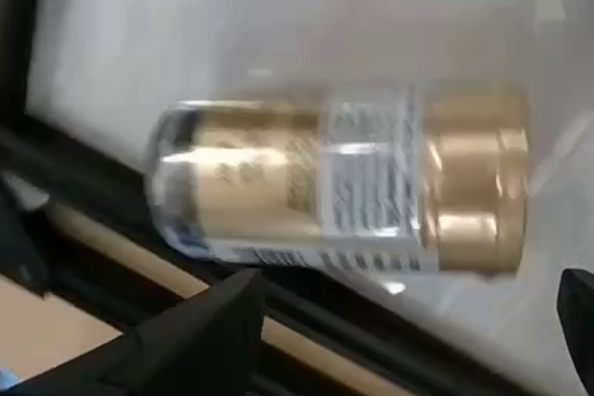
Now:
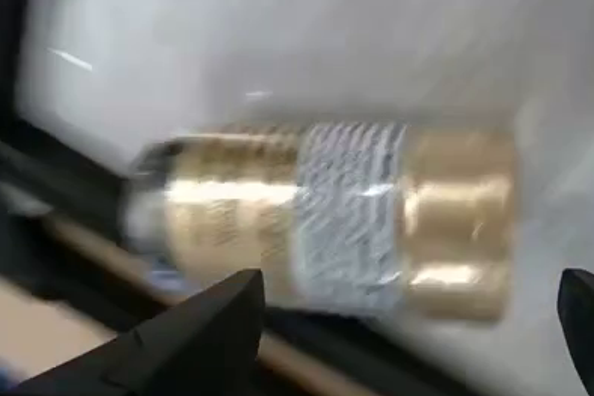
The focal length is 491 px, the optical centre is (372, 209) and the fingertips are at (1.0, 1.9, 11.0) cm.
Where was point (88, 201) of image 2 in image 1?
[95, 187]
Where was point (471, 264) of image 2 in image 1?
[490, 215]
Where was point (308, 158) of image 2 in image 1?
[329, 115]
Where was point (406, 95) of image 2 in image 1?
[406, 70]
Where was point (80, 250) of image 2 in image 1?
[85, 241]
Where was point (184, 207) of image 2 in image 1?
[208, 171]
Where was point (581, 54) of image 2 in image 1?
[578, 36]
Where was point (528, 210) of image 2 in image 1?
[534, 173]
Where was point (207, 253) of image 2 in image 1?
[233, 215]
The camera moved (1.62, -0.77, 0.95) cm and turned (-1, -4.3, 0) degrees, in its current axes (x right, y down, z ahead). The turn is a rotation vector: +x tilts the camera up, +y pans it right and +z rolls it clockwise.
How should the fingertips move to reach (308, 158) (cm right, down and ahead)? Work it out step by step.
Match in image 1: (329, 115)
Lens distortion: small
With the camera's turn undone = (329, 115) rotated by (1, 4.3, 0) degrees = (366, 106)
Shift in x = 366 - 308 = 58 px
Pixels from centre = 366 - 372 = -6 px
Depth = (focal length · move right - pixels from centre · move ahead) / shift = (491 · 1.62 - (-6) · 0.95) / 58 = (795.42 - (-5.7)) / 58 = 801.12 / 58 = 13.8 cm
Right of the camera = (x - centre x) · depth / focal length = (308 - 372) · 13.8 / 491 = -1.8 cm
Down from the camera = (y - centre y) · depth / focal length = (158 - 209) · 13.8 / 491 = -1.4 cm
Offset = (right, down, depth) - fingertips = (-1.8, -1.4, 13.8) - (1.0, 1.9, 11.0) = (-2.8, -3.3, 2.8) cm
If I closed now, would that point be between the fingertips? no
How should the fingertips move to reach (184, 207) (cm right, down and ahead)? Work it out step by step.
Match in image 1: (208, 171)
Lens distortion: small
With the camera's turn undone = (208, 171) rotated by (1, 4.3, 0) degrees = (248, 163)
Shift in x = 248 - 184 = 64 px
Pixels from centre = 248 - 372 = -124 px
Depth = (focal length · move right - pixels from centre · move ahead) / shift = (491 · 1.62 - (-124) · 0.95) / 64 = (795.42 - (-117.8)) / 64 = 913.22 / 64 = 14.3 cm
Right of the camera = (x - centre x) · depth / focal length = (184 - 372) · 14.3 / 491 = -5.5 cm
Down from the camera = (y - centre y) · depth / focal length = (207 - 209) · 14.3 / 491 = -0.1 cm
Offset = (right, down, depth) - fingertips = (-5.5, -0.1, 14.3) - (1.0, 1.9, 11.0) = (-6.5, -2.0, 3.3) cm
If I closed now, would that point be between the fingertips? no
